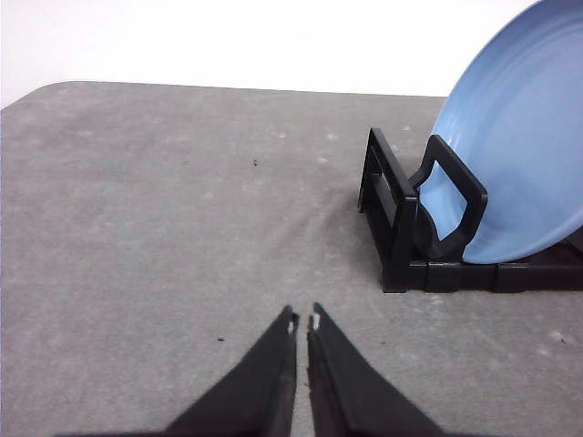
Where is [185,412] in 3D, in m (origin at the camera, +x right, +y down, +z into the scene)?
(-0.021, 0.034, 0.072)

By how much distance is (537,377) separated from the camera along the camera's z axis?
0.244 meters

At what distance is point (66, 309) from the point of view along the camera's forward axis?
0.267 m

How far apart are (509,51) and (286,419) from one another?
35.8 centimetres

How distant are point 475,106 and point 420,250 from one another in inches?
6.16

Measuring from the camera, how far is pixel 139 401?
8.55 inches

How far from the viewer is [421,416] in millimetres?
72

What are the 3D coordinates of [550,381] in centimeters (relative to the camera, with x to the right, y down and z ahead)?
(14.4, 9.6, 24.2)

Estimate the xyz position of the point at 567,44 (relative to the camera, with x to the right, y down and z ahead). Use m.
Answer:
(0.189, -0.125, 0.297)

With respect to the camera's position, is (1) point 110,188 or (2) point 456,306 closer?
(2) point 456,306

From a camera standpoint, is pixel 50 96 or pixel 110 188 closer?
pixel 110 188

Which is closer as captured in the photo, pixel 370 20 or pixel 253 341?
pixel 253 341

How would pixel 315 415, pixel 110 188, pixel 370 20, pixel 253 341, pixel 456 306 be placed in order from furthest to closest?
pixel 370 20 → pixel 110 188 → pixel 456 306 → pixel 253 341 → pixel 315 415

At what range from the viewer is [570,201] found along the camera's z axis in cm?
24.4

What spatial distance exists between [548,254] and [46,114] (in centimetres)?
60.3

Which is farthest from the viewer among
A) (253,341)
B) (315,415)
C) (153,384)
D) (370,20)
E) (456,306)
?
(370,20)

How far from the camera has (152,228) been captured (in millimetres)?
347

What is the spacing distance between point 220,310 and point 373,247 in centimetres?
13.7

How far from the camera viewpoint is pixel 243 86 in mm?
698

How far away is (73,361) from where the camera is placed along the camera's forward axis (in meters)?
0.235

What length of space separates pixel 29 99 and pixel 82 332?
0.500 m

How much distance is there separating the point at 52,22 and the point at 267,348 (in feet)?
2.434

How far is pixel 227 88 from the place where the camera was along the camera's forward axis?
69.4 cm
